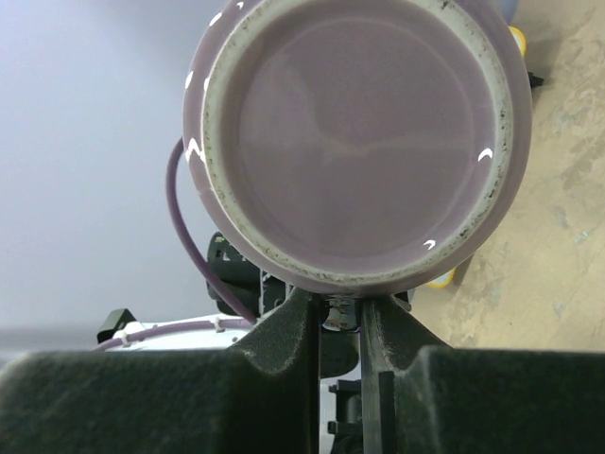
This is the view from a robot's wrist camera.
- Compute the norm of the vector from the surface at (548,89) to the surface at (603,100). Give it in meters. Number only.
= 0.103
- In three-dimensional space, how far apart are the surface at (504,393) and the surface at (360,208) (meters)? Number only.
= 0.068
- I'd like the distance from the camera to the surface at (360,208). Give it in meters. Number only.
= 0.096
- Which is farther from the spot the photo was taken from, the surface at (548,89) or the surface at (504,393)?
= surface at (548,89)
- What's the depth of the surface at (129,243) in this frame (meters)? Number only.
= 0.727
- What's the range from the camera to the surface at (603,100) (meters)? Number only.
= 0.363
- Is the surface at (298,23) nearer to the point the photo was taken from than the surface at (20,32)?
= yes
